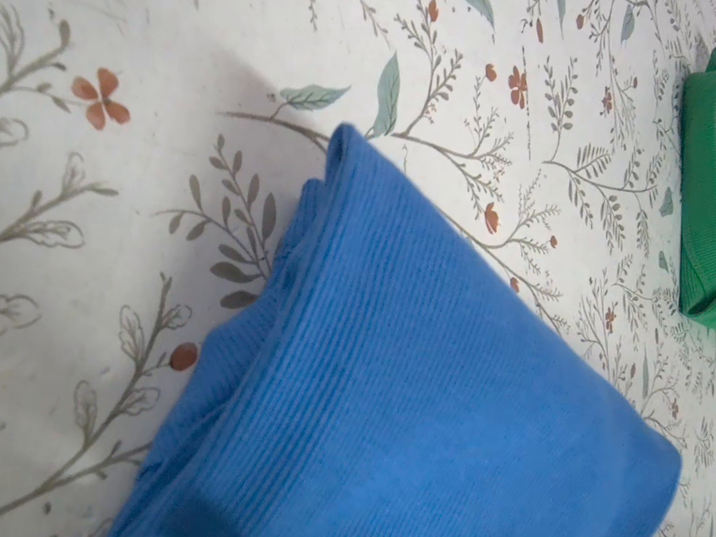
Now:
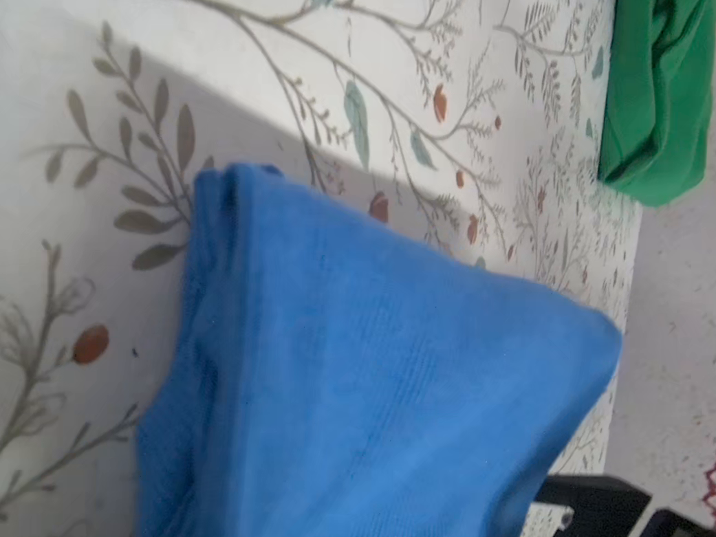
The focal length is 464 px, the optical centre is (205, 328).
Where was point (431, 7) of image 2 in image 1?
[480, 141]
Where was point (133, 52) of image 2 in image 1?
[236, 155]
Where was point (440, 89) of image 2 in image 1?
[491, 207]
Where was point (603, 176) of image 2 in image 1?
[685, 309]
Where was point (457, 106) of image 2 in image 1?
[509, 223]
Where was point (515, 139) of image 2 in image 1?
[574, 258]
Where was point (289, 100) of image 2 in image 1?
hidden
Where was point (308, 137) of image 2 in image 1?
hidden
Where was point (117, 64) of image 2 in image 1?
[225, 162]
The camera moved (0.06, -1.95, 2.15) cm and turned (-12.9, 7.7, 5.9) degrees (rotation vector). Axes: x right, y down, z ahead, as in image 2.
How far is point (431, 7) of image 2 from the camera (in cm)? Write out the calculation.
Same point in image 1: (480, 141)
Lens distortion: small, but non-square pixels can throw off triangulation
Depth by eye ≈ 14.8 cm
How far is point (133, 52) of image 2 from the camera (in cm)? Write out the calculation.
Same point in image 1: (236, 155)
Lens distortion: small, but non-square pixels can throw off triangulation
Depth by eye ≈ 8.3 cm
